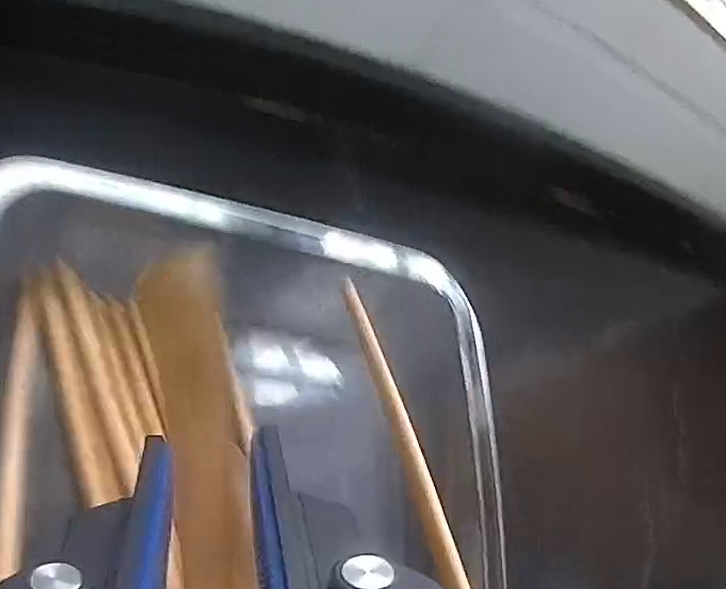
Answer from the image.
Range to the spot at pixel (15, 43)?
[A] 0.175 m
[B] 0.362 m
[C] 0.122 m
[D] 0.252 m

D

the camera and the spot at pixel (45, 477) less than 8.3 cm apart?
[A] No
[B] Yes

A

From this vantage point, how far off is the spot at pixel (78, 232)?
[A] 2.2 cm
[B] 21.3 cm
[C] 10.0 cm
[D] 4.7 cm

B

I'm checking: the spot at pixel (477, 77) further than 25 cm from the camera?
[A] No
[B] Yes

B

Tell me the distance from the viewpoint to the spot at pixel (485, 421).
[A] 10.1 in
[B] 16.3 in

A

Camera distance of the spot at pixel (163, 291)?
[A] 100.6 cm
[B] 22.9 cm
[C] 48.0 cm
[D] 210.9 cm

B

